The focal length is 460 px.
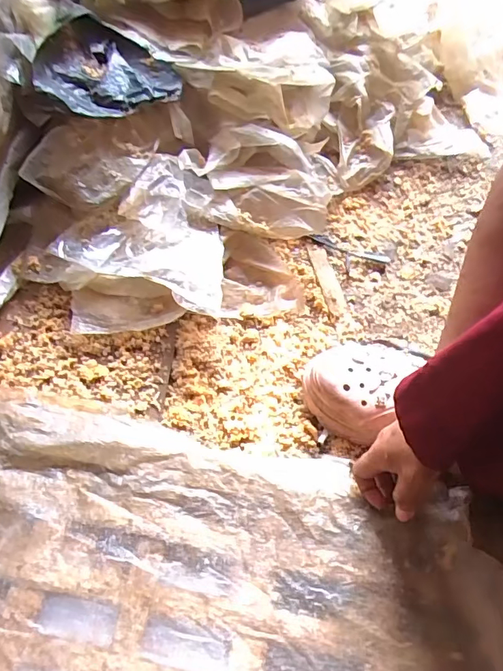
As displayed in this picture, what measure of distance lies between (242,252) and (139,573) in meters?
0.411

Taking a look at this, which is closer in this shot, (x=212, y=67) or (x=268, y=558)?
(x=268, y=558)

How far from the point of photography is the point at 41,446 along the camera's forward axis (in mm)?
475

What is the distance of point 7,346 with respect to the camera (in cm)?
55.2

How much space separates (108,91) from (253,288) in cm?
32.5

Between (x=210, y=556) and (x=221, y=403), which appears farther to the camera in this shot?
(x=221, y=403)

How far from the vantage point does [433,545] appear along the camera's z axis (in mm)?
431

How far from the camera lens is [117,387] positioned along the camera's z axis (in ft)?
1.767

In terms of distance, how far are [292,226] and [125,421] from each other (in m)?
0.342

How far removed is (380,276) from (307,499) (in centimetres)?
36.2

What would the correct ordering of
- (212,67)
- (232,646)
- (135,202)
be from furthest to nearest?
1. (212,67)
2. (135,202)
3. (232,646)

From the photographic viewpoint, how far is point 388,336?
2.045 ft

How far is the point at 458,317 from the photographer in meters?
0.379

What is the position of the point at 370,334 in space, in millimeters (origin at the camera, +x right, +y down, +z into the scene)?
(161, -1, 626)

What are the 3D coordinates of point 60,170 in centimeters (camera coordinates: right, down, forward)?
(-24.2, -20.8, 58.5)

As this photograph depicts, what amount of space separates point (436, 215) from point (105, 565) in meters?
0.679

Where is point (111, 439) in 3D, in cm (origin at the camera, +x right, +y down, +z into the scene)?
(-14.7, 10.9, 48.6)

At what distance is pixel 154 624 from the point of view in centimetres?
40.5

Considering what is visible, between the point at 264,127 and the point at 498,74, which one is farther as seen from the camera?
the point at 498,74

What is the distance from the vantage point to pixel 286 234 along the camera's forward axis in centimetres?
65.2

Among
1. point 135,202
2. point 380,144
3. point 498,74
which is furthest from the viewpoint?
point 498,74

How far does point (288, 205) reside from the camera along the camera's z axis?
2.140 ft

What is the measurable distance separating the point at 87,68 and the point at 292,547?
63.8 centimetres
